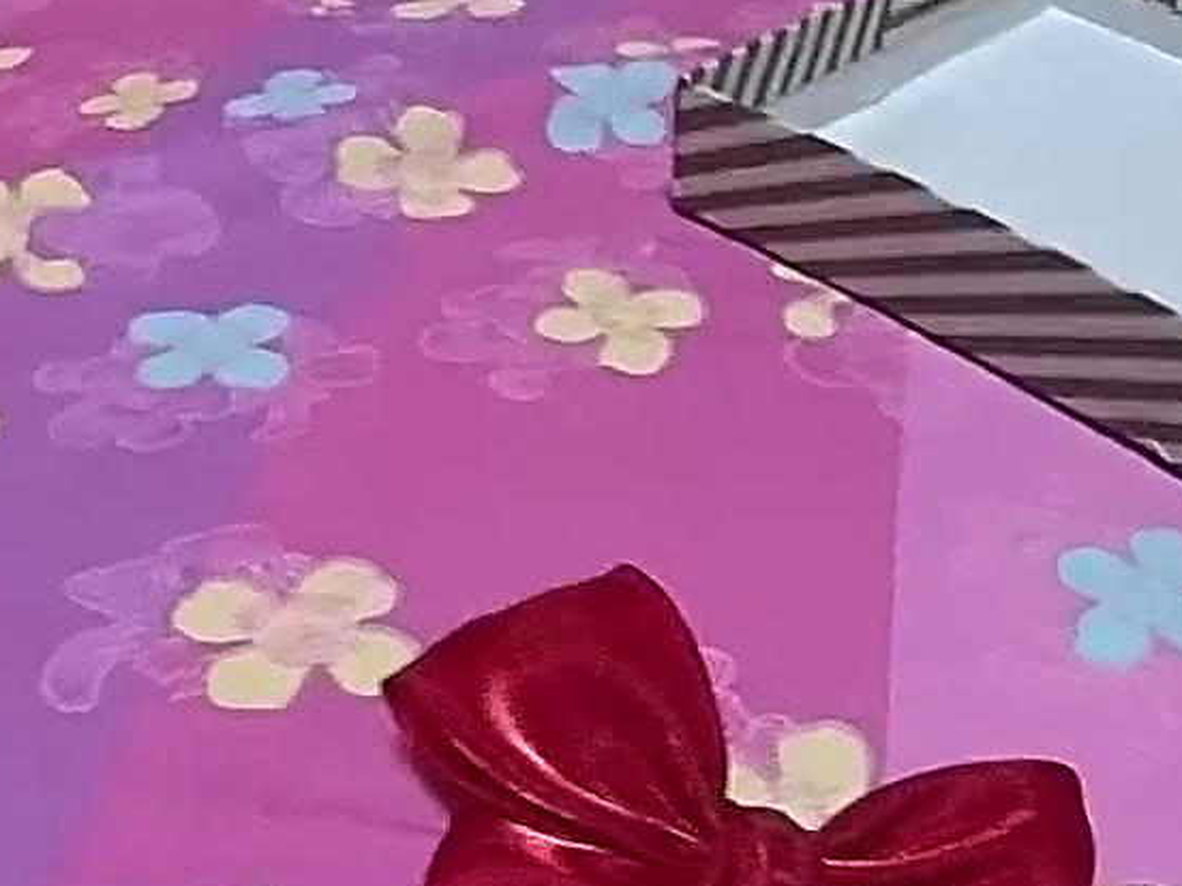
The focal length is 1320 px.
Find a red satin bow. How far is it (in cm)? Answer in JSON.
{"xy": [600, 861], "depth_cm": 17.9}
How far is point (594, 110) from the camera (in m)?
0.343
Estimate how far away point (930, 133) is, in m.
0.354
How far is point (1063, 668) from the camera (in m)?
0.228
